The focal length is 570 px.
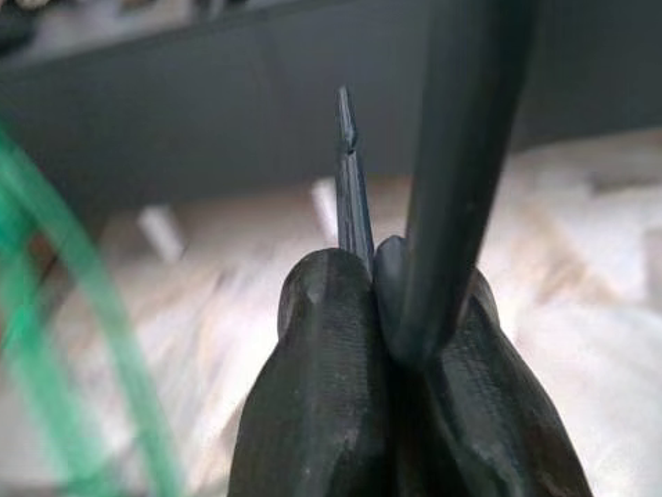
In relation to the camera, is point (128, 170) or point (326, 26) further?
point (128, 170)

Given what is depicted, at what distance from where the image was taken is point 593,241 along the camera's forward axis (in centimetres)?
99.4

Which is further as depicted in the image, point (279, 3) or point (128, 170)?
point (128, 170)

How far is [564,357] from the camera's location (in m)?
0.860

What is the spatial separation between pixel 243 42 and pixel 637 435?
0.791 metres

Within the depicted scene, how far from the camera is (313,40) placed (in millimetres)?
809

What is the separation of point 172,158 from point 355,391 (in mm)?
952

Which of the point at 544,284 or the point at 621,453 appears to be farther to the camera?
the point at 544,284

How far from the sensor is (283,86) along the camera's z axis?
855 millimetres

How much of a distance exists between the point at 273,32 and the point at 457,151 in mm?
806

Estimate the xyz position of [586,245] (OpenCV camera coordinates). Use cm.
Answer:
(45.9, -0.5, 99.0)

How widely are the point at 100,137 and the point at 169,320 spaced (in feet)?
1.248

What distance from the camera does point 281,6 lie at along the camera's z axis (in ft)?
2.558

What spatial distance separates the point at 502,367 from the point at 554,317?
3.012 ft

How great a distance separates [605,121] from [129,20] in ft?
2.476

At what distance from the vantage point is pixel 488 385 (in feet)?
0.200

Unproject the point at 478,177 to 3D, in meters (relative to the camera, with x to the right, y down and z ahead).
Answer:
(0.017, -0.008, 0.064)

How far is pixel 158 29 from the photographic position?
0.805 m

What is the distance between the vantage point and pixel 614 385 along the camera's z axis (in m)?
0.816

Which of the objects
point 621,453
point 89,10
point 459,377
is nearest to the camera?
point 459,377

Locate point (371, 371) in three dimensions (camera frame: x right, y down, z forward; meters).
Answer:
(0.005, 0.014, 0.063)

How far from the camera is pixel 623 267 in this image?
0.939 m

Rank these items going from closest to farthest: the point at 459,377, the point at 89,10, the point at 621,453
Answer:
1. the point at 459,377
2. the point at 621,453
3. the point at 89,10
